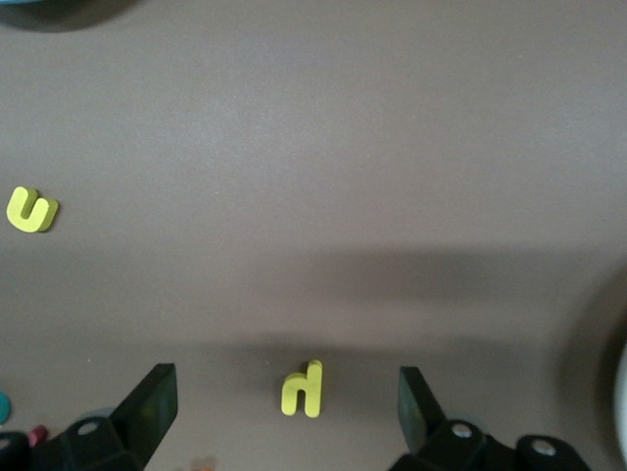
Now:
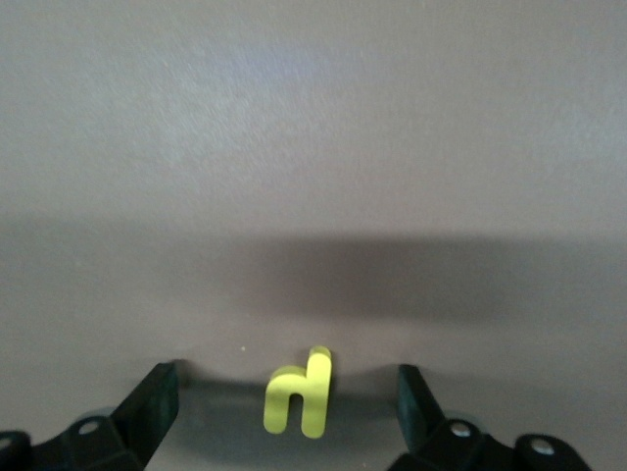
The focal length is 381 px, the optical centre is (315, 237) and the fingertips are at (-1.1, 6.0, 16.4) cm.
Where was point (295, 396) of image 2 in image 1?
[301, 391]
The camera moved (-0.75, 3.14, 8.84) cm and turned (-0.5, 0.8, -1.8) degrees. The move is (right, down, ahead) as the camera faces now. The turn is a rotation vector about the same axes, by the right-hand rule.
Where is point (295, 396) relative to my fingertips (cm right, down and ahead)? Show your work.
In image 1: (301, 391)
Lens distortion: small
Corrected for the turn = (301, 391) rotated by (0.5, -0.8, 1.8) degrees = (291, 387)
Parallax in y = 387 - 396 = -9 px, too small to triangulate
Depth by eye ≈ 14.8 cm
Right of the camera = (x - centre x) × depth / focal length = (295 - 315) × 14.8 / 381 = -0.8 cm
Down from the camera = (y - centre y) × depth / focal length = (396 - 237) × 14.8 / 381 = 6.2 cm
Offset = (right, down, depth) - fingertips = (-0.8, 6.2, 14.8) - (-1.1, 6.0, 16.4) = (0.3, 0.2, -1.6) cm
Between the fingers? yes
